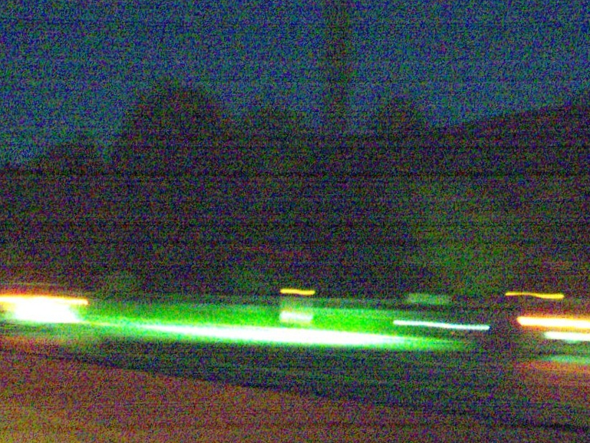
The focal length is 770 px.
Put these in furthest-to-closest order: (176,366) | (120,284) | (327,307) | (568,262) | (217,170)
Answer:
(217,170) > (120,284) > (327,307) > (568,262) > (176,366)

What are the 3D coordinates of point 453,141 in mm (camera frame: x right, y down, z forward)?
(7523, -3657, 36070)

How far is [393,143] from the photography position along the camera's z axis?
38.9m

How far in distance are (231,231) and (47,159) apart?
35.0 m

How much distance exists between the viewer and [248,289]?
115 feet

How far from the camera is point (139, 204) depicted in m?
57.1

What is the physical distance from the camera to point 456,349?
1838 centimetres

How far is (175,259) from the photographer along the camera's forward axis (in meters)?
43.7

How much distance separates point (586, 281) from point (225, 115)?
34606mm

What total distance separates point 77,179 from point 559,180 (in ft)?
162

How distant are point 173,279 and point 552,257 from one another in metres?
22.2

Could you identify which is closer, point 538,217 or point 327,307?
point 538,217

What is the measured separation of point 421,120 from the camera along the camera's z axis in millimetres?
39329

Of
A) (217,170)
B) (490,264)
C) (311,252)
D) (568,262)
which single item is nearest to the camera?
(568,262)

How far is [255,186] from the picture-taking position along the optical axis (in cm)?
4341

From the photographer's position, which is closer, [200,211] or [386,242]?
[386,242]

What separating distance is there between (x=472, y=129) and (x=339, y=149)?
991 cm

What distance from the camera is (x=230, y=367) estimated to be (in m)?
13.2

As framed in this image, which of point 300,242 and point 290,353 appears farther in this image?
point 300,242

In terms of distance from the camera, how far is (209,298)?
1407 inches

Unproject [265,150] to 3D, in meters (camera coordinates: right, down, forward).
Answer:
(-1.54, -3.61, 40.64)

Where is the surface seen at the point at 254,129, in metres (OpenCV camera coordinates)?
(-2.42, -5.41, 47.23)

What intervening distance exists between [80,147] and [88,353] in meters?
53.9
